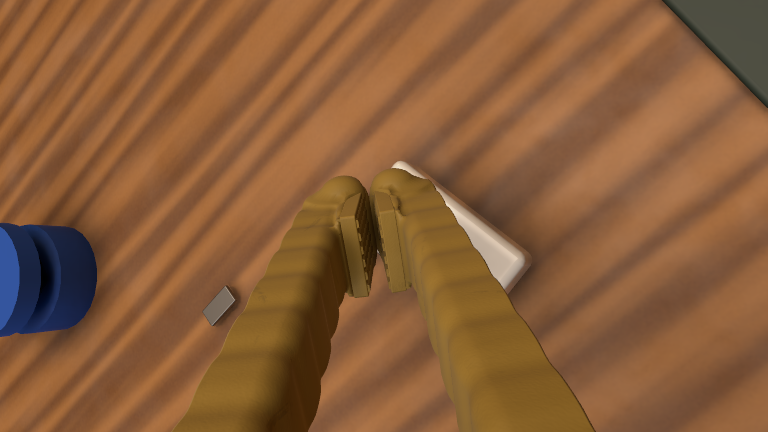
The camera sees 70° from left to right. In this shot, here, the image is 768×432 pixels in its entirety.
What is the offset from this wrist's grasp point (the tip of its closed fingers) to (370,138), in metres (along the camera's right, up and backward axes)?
(-0.004, 0.051, -0.108)

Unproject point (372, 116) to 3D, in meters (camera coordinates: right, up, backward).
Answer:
(-0.007, 0.061, -0.342)

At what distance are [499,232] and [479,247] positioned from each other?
0.053ft

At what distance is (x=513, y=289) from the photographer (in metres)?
0.298

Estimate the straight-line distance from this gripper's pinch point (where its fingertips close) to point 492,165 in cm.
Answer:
10.3

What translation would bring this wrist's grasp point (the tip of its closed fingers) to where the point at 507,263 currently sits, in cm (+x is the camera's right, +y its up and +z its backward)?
(6.5, -2.1, -4.0)

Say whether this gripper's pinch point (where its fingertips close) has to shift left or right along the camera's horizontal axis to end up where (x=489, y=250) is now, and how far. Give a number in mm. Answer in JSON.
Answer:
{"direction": "right", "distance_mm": 57}

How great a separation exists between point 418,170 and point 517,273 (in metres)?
0.079

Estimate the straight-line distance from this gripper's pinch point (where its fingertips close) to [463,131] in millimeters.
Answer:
109

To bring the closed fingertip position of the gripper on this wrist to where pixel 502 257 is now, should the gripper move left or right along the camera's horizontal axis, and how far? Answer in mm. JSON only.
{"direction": "right", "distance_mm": 63}

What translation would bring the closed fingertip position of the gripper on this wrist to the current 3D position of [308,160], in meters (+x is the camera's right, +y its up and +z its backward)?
(-0.045, 0.039, -0.126)

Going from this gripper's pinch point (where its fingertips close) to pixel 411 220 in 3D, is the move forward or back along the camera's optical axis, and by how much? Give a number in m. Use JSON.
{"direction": "back", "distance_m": 0.045}

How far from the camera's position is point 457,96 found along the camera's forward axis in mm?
320

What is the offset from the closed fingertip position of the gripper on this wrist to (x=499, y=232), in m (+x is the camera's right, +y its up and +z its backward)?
(0.065, -0.006, -0.055)

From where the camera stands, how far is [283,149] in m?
0.369

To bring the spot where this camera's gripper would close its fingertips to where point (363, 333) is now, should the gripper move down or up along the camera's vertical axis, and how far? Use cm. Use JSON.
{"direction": "down", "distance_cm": 6.8}

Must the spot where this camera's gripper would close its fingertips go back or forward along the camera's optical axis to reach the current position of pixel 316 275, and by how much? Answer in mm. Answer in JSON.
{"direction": "back", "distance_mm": 70}

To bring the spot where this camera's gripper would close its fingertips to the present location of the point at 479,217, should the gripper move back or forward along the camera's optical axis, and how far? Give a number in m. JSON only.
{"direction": "forward", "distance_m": 0.058}

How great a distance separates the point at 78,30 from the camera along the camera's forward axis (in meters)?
0.466
